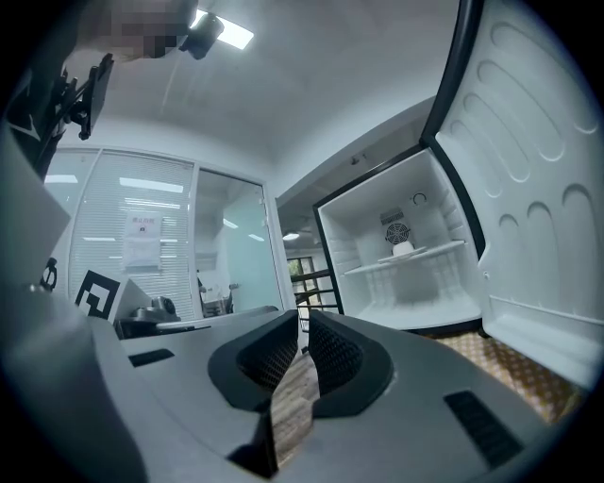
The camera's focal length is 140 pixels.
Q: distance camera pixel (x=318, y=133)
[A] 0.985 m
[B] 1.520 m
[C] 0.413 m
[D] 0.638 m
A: B
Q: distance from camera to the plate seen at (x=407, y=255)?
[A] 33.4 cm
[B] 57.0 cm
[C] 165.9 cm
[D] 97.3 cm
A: A
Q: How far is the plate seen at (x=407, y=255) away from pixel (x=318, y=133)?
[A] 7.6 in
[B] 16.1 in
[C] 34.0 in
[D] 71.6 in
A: D
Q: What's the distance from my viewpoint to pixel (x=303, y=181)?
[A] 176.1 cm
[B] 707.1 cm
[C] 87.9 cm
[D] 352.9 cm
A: A
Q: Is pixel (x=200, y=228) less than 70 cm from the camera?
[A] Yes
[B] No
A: B
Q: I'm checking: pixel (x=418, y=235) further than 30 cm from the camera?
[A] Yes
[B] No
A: A
